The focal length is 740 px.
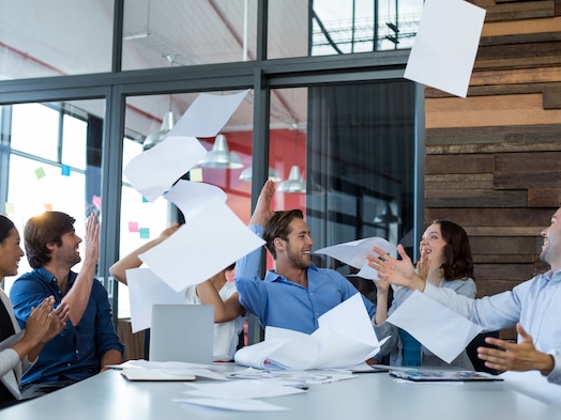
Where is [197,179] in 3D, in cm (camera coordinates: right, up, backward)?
(-51, 19, -452)

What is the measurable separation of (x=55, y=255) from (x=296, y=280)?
998mm

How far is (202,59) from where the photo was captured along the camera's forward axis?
14.1 feet

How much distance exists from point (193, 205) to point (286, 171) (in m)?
2.06

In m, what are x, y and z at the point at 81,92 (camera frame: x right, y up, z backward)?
(-1.22, 0.72, -4.49)

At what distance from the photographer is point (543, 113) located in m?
3.61

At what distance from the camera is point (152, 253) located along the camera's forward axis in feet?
5.59

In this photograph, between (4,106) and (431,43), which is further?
(4,106)

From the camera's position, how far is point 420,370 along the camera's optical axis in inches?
88.2

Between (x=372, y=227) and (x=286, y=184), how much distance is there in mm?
552

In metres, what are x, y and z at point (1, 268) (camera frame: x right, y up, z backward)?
(-1.00, -0.21, -2.64)

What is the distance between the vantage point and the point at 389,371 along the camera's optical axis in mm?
2199

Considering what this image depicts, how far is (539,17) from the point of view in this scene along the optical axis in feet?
12.0

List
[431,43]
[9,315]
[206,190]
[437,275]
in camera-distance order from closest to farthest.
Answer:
[431,43]
[206,190]
[9,315]
[437,275]

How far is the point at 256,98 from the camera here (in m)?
4.12

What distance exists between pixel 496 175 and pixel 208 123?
75.5 inches

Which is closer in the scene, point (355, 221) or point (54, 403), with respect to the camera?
point (54, 403)

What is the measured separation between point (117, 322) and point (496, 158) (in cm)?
233

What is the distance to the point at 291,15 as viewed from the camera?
4.18 metres

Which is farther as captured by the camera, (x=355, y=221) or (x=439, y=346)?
(x=355, y=221)

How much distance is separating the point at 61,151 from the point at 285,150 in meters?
1.48

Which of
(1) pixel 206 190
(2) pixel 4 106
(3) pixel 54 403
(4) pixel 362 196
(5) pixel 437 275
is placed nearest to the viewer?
(3) pixel 54 403

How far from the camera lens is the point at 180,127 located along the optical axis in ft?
7.27
